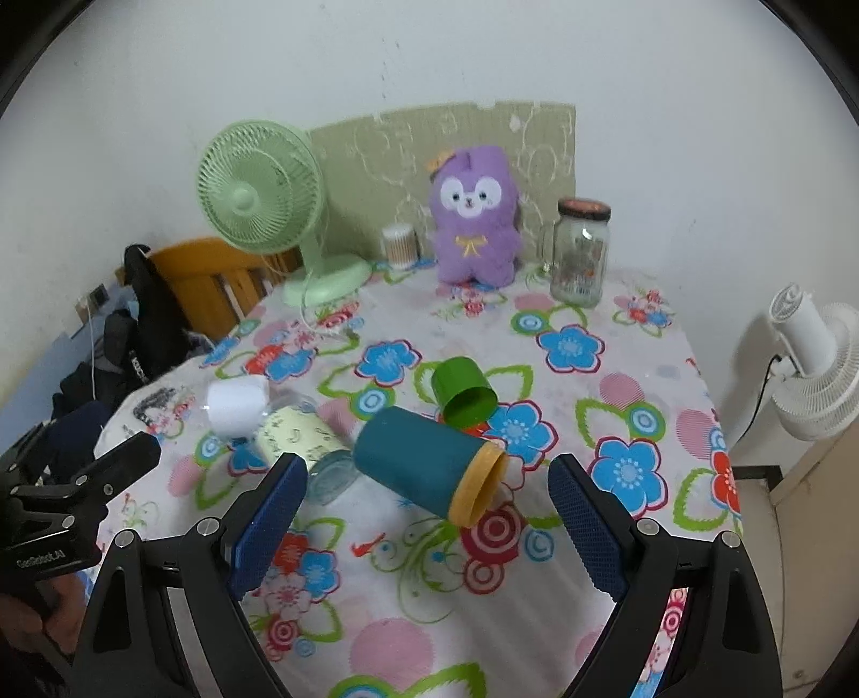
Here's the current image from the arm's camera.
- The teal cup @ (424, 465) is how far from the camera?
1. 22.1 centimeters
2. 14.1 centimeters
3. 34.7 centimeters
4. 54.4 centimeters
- 1. 22.1 centimeters
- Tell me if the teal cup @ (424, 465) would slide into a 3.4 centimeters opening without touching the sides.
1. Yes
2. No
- 2. No
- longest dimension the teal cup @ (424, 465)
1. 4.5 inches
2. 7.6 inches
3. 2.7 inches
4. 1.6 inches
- 1. 4.5 inches
